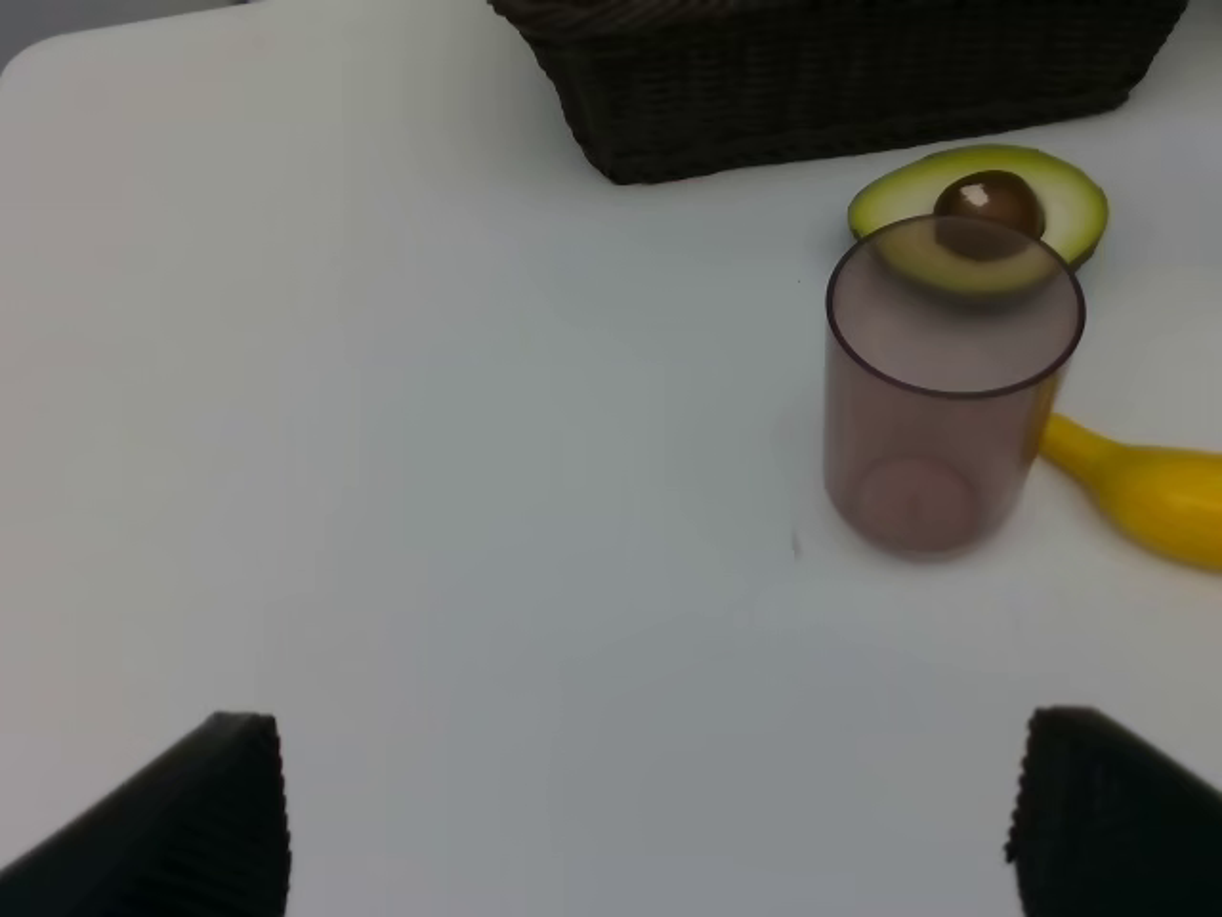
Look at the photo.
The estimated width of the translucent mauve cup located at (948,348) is 6.4 cm.
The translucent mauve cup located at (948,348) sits 34.5 cm from the camera.
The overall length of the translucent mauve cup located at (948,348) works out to 10.4 cm.
